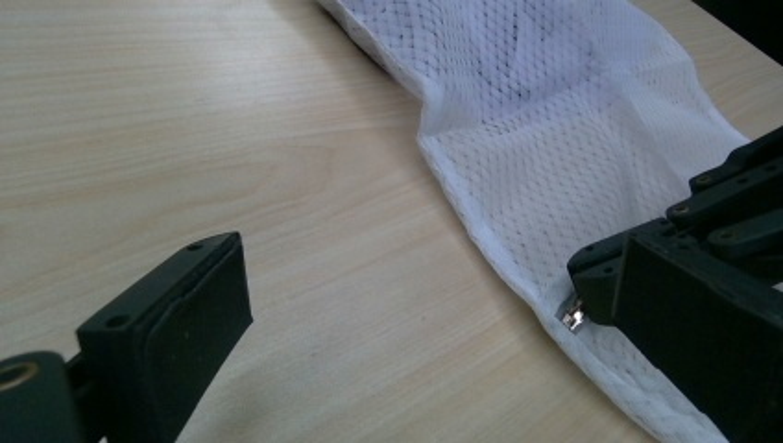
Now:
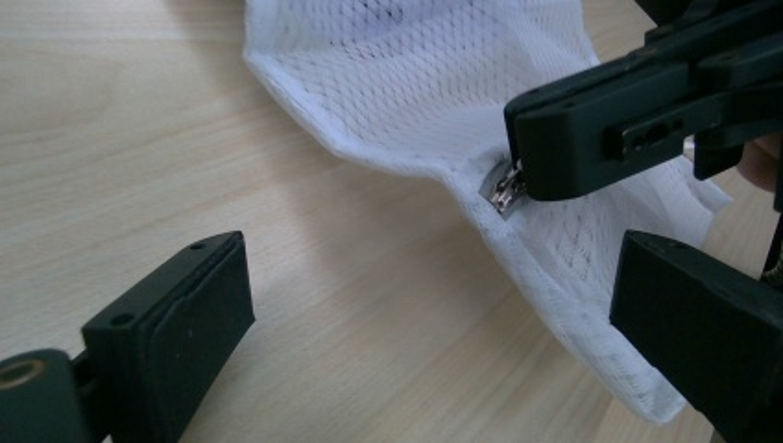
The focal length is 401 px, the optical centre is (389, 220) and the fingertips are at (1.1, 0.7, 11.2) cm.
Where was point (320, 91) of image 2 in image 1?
[464, 162]
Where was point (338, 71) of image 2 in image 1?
[479, 144]
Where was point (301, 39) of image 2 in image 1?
[456, 121]
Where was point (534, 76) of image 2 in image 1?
[647, 138]
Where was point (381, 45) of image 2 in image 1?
[513, 120]
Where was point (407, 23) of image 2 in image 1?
[533, 100]
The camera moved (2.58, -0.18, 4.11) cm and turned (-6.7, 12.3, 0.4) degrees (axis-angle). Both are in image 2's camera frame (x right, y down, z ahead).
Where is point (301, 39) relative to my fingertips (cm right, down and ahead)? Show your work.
Same point in image 1: (456, 121)
Lens distortion: small
Corrected for the turn = (456, 121) rotated by (6.7, -12.3, -0.4) degrees = (369, 71)
Shift in x = 369 − 301 = 68 px
Pixels from centre = 369 − 389 = -20 px
Depth = (focal length × move right − pixels from centre × move ahead) ÷ shift = (401 × 2.58 − (-20) × 4.11) ÷ 68 = (1034.58 − (-82.2)) ÷ 68 = 1116.78 ÷ 68 = 16.4 cm
Right of the camera = (x − centre x) × depth ÷ focal length = (301 − 389) × 16.4 ÷ 401 = -3.6 cm
Down from the camera = (y − centre y) × depth ÷ focal length = (39 − 220) × 16.4 ÷ 401 = -7.4 cm
From the fingertips = (right, down, depth) − fingertips = (-3.6, -7.4, 16.4) − (1.1, 0.7, 11.2) = (-4.7, -8.1, 5.2) cm
Would the fingertips close on that exact spot? no
